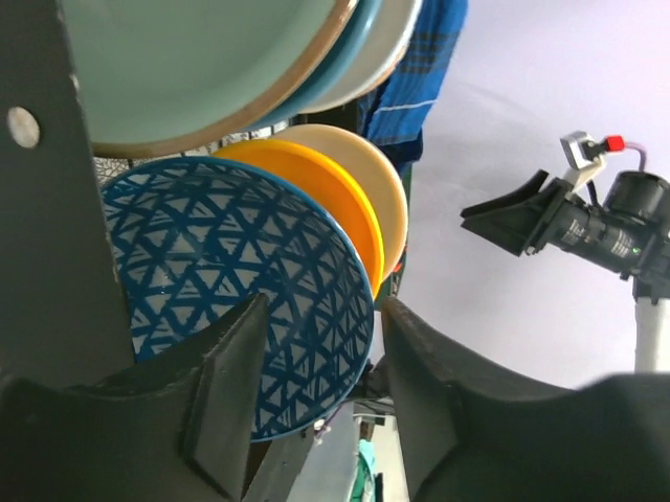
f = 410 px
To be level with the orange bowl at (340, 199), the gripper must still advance 58 mm.
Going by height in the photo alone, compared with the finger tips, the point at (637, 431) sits lower.
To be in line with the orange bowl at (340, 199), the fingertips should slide 7 mm to the right.
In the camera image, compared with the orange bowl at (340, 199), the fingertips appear lower.
